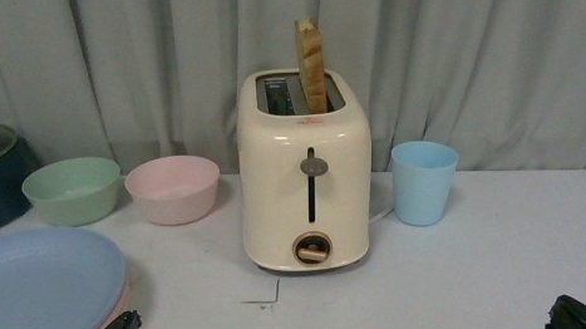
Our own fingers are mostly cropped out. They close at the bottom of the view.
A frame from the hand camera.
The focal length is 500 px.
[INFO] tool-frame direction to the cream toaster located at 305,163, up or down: down
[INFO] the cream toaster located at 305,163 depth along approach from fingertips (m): 0.322
